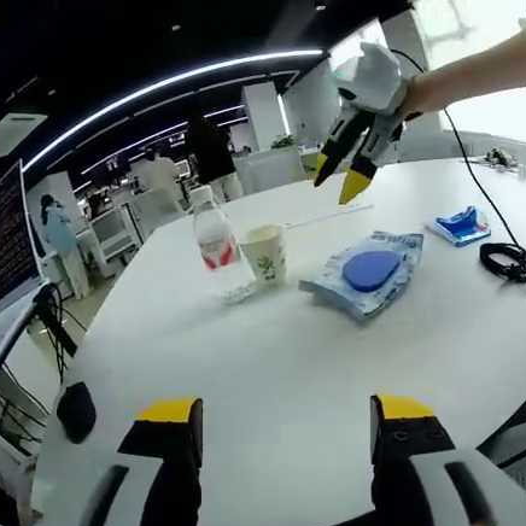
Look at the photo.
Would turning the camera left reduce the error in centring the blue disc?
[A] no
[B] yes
[A]

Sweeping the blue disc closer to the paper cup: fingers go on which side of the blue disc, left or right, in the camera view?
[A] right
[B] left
[A]

